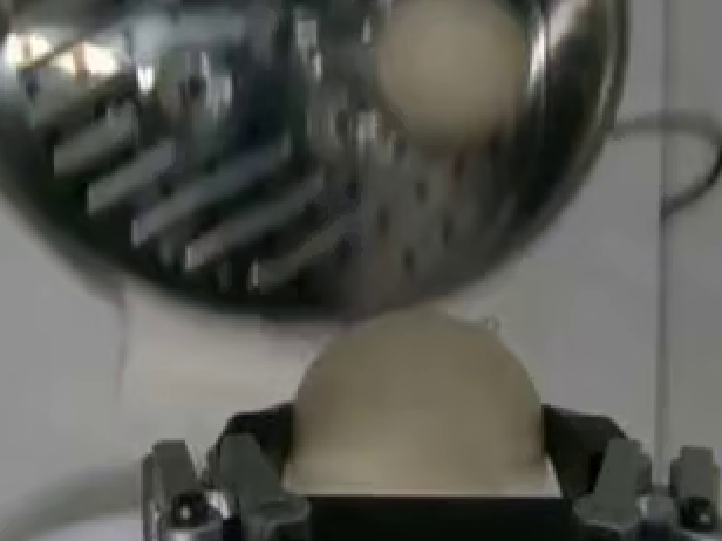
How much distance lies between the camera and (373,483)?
0.213 m

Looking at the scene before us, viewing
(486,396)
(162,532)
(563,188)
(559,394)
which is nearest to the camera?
(162,532)

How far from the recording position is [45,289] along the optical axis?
0.488m

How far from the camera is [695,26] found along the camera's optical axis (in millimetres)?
624

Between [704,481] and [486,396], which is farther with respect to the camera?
[486,396]

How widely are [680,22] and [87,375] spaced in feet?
1.748

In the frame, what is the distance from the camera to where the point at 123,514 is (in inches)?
18.81

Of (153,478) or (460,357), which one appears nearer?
(153,478)

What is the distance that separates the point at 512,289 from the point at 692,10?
0.295 meters

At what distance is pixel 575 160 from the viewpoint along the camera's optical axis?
345 millimetres

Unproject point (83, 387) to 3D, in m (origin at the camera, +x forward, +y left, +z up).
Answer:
(0.484, 0.173, -0.073)

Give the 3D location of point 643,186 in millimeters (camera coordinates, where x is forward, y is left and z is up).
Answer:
(595, -222, 66)

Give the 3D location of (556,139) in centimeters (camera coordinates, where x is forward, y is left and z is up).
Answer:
(35.9, -9.3, 6.2)

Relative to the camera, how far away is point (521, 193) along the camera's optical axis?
365 millimetres

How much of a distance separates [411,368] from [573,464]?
0.052 m

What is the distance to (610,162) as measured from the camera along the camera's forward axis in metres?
0.593

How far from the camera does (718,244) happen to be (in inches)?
23.63

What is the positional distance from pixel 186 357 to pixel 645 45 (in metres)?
0.438

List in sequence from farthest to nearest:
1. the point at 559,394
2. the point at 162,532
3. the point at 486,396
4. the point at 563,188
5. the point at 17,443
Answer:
the point at 559,394 → the point at 17,443 → the point at 563,188 → the point at 486,396 → the point at 162,532

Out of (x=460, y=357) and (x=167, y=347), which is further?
(x=167, y=347)

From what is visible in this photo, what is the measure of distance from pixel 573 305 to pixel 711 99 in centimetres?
21.9

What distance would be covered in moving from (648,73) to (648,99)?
2.3 centimetres

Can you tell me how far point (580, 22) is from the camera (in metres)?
0.364
